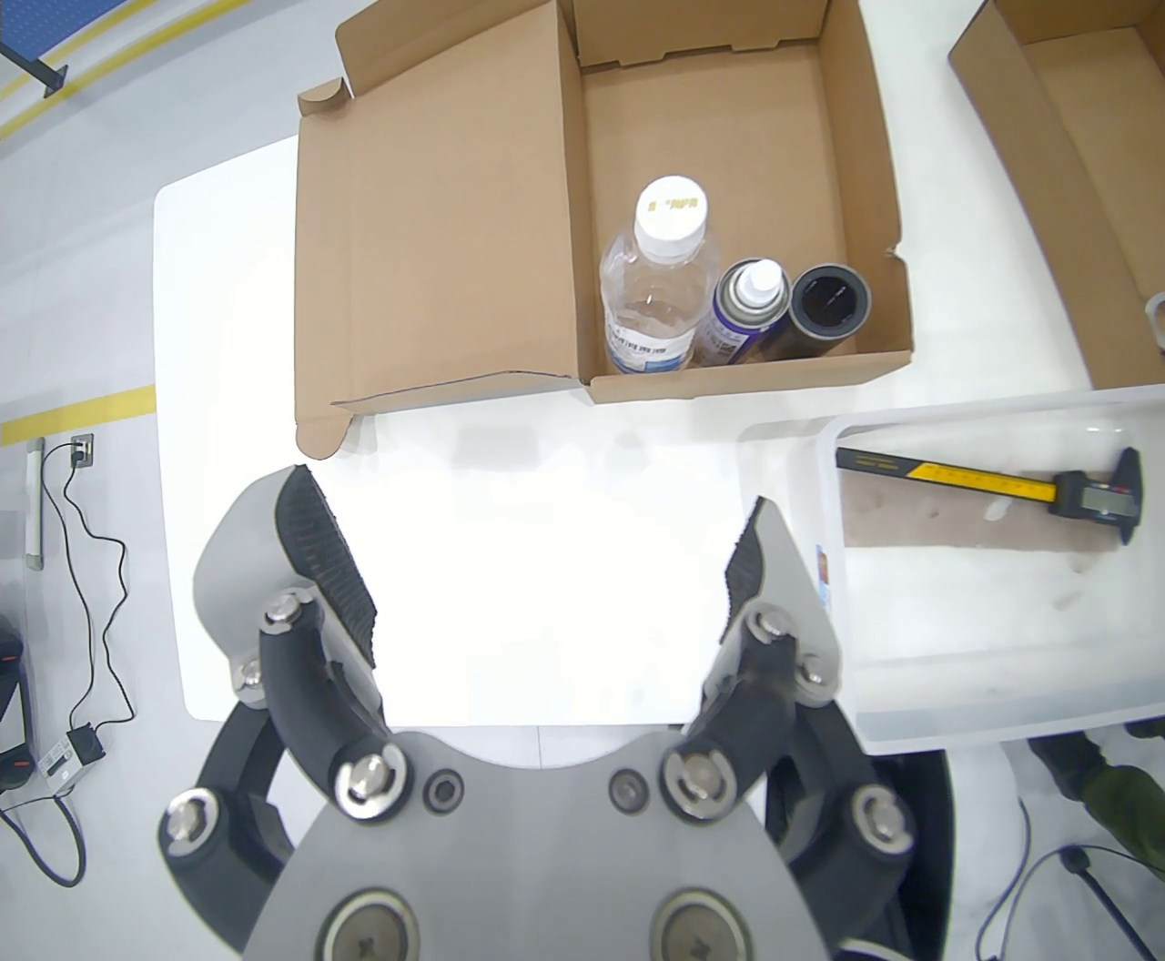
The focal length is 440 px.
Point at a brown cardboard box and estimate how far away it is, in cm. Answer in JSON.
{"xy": [495, 138], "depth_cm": 33.1}
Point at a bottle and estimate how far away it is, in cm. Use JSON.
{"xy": [661, 268], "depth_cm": 20.7}
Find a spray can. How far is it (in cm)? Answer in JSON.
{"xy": [750, 298], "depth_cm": 24.7}
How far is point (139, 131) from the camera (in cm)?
145.5
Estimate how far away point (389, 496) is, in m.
0.403
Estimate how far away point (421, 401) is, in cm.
34.4
